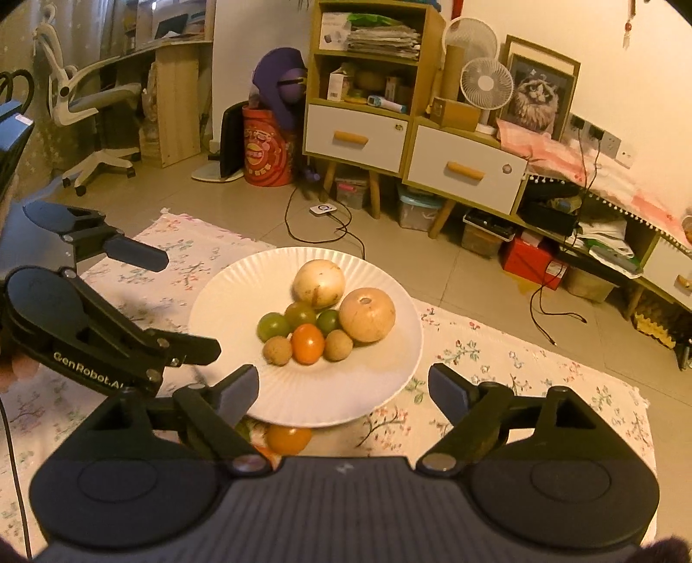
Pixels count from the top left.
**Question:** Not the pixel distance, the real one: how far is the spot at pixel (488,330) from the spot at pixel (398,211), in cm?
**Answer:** 89.8 cm

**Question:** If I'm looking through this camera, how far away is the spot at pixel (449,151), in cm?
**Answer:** 89.2 cm

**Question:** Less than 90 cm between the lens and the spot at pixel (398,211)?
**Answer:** No

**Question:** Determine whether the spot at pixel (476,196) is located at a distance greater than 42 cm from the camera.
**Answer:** Yes

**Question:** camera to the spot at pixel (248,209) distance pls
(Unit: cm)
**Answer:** 116.0 cm

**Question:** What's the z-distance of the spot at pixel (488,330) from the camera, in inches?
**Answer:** 13.7 in

